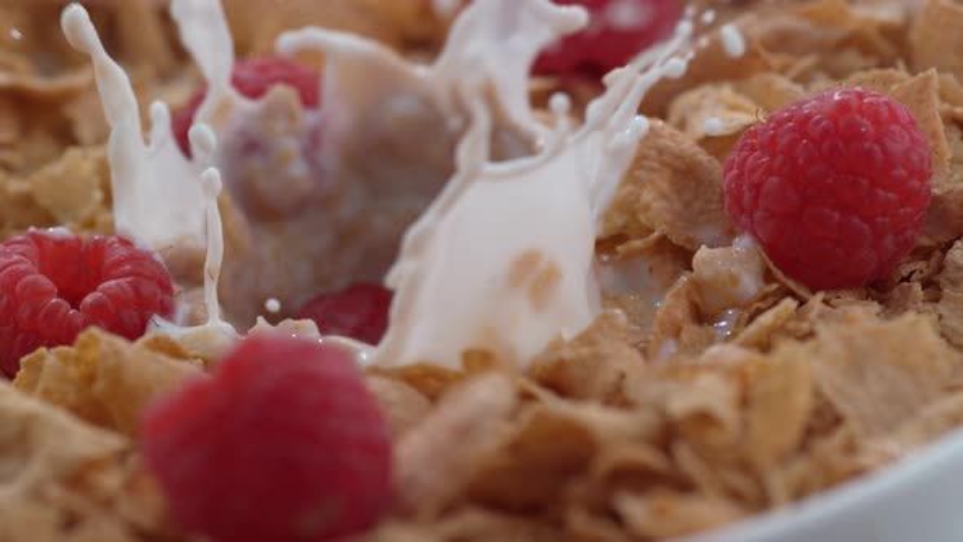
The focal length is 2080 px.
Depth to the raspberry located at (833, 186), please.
19.3 centimeters
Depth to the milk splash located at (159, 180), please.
22.3 centimeters
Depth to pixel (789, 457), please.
16.3 centimeters
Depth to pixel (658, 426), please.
16.2 centimeters
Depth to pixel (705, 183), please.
20.9 centimeters
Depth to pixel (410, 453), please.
16.1 centimeters
